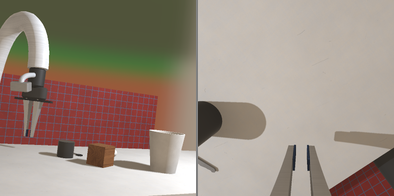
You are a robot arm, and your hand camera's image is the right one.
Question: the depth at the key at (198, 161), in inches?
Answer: About 7.3 in

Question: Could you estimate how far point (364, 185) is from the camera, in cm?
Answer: About 51.9 cm

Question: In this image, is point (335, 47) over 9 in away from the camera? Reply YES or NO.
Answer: NO

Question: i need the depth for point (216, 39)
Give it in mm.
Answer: About 155 mm

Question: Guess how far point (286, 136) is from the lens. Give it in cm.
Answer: About 17.7 cm

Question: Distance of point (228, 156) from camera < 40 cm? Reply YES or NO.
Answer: YES

